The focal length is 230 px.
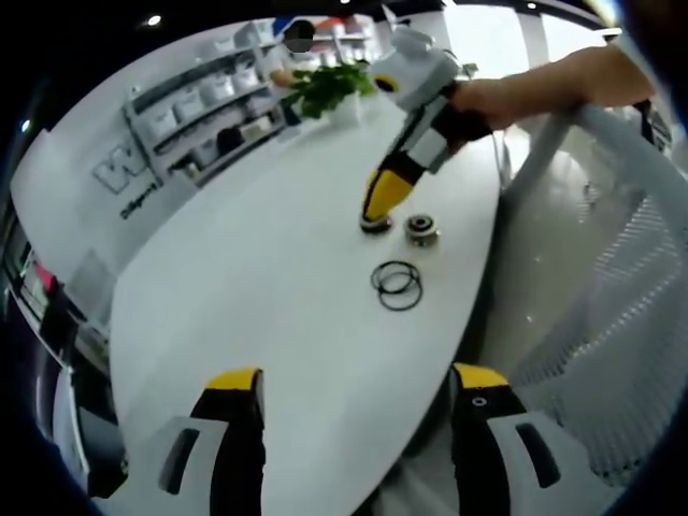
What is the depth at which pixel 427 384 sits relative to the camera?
156mm

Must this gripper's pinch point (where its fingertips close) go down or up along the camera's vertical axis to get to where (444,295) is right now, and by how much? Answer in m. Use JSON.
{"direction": "up", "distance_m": 0.029}

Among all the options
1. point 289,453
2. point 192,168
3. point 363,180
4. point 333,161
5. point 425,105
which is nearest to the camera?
point 289,453

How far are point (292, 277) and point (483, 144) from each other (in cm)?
49.4

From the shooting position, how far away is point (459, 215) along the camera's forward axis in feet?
0.902

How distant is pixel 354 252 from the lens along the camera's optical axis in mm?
282

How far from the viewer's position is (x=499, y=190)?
11.41 inches

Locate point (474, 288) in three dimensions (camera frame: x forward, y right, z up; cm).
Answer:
(20.0, 12.0, -2.4)

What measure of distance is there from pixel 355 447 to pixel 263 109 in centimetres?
322.2

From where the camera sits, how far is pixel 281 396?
7.06 inches

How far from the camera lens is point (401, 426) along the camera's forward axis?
0.456 feet

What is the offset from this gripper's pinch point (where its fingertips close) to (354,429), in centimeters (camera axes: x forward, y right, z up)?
(3.1, -0.2, -7.1)

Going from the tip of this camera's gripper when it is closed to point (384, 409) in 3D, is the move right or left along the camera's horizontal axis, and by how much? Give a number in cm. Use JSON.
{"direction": "right", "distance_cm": 2.2}

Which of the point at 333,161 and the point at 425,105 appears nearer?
the point at 425,105

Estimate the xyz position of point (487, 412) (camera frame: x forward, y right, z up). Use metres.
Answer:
(0.060, 0.050, -0.054)

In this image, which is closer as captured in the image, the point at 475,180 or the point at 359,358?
the point at 359,358

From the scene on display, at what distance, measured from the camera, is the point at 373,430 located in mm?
142

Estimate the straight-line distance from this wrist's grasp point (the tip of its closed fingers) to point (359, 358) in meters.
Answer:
0.077

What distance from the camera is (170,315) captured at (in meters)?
0.307

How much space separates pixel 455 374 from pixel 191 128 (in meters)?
2.889

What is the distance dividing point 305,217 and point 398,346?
266 mm

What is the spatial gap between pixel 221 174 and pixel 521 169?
114.6 cm

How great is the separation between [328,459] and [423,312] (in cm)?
15.5

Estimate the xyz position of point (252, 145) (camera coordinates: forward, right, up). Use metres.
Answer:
(2.210, -1.151, 1.370)

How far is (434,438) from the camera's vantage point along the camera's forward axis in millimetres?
131

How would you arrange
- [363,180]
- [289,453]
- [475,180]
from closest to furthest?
[289,453] < [475,180] < [363,180]

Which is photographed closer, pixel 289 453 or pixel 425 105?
pixel 289 453
